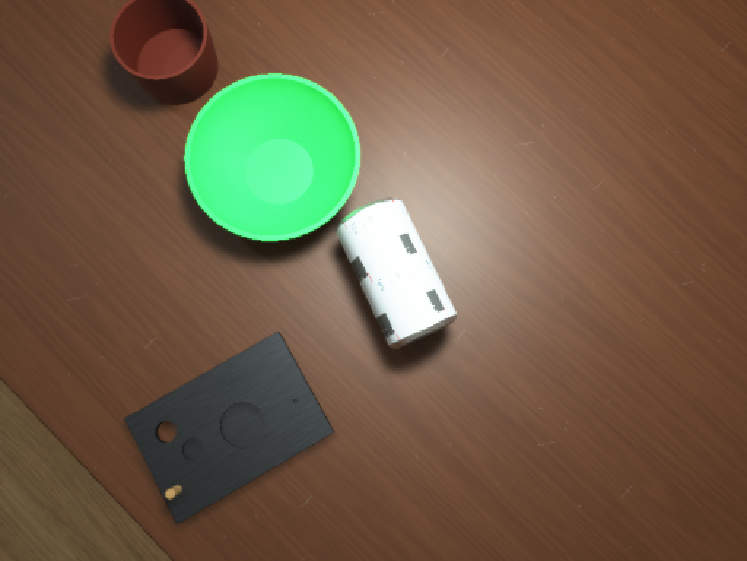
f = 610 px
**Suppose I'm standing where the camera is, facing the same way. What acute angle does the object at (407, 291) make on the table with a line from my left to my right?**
65°

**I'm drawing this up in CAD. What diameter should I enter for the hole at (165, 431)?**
2cm

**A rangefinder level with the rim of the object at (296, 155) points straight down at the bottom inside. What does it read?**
4cm

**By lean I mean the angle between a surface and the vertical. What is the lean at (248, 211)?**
51°

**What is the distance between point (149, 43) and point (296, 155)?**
19cm

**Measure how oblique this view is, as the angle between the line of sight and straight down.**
10°

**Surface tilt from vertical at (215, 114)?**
33°

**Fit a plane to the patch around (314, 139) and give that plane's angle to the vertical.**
53°

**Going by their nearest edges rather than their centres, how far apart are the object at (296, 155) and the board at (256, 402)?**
8cm

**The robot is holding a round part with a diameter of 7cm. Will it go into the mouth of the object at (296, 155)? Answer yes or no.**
yes

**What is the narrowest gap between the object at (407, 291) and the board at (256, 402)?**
8cm

